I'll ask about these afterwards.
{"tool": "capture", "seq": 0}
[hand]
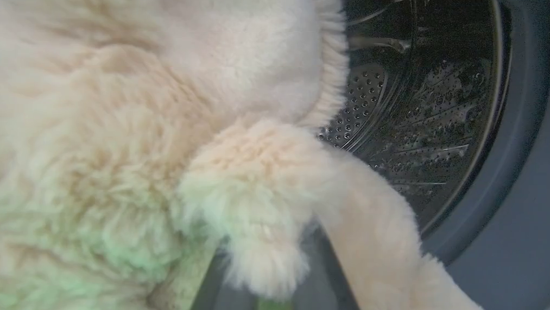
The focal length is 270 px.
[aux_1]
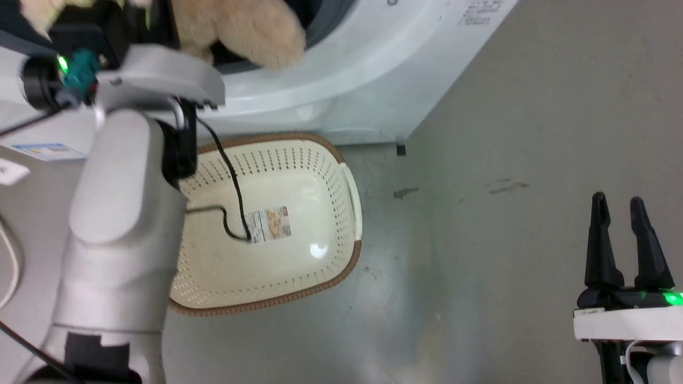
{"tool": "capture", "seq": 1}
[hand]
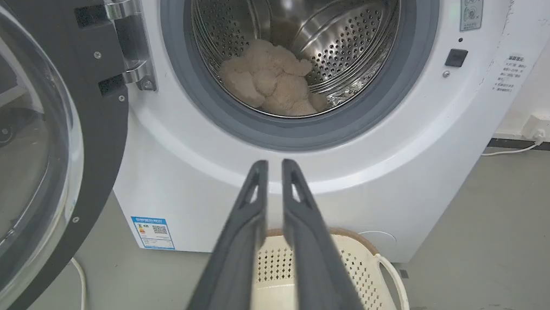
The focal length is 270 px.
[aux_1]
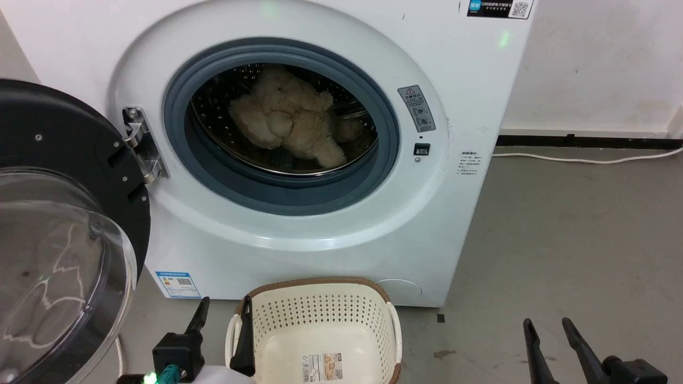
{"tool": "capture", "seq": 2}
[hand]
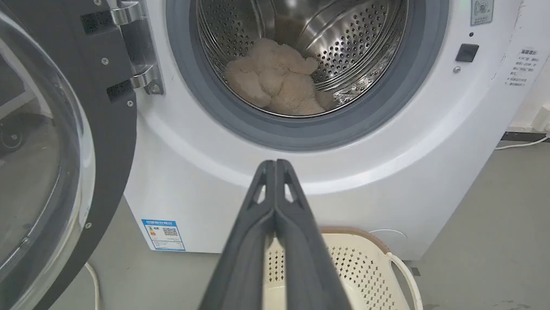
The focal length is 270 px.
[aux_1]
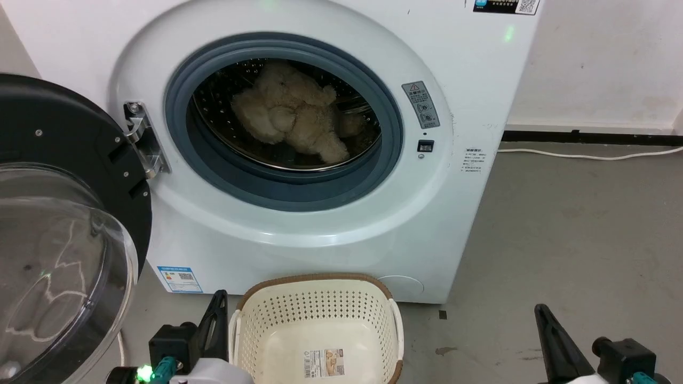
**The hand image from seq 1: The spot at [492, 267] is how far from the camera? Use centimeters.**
approximately 61.9 cm

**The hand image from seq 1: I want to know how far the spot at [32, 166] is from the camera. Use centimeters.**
approximately 26.7 cm

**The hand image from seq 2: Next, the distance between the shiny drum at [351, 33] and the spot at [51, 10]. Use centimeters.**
approximately 58.6 cm

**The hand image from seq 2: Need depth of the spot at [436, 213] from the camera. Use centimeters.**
approximately 47.8 cm

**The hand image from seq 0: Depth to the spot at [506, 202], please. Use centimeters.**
approximately 13.5 cm

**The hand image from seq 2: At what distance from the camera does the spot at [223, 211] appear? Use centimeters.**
approximately 50.0 cm

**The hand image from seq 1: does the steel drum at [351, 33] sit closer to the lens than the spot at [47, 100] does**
no

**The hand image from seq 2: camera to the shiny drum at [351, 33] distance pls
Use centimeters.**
approximately 63.5 cm

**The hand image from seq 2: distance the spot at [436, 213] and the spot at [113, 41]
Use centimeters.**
approximately 55.9 cm

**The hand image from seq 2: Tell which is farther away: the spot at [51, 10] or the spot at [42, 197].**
the spot at [42, 197]

